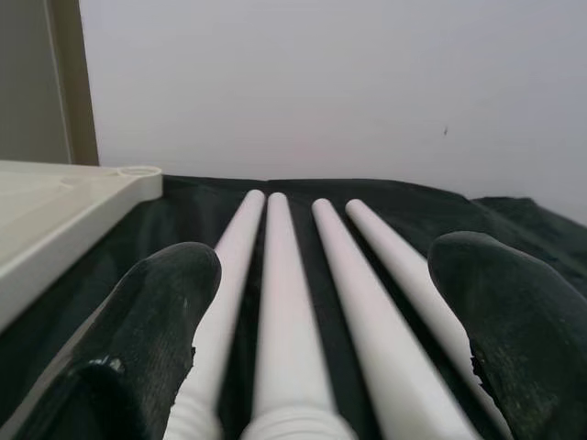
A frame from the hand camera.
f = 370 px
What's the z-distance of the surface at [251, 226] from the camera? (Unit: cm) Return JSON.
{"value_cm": 39.4}
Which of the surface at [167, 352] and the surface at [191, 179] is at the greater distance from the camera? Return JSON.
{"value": "surface at [191, 179]"}
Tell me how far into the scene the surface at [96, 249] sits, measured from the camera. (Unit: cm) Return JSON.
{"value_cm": 33.0}
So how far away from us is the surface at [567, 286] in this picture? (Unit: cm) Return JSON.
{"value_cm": 6.7}
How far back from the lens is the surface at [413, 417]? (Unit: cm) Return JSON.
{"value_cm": 15.5}
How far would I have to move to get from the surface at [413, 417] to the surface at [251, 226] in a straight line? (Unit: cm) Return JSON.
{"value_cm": 26.7}
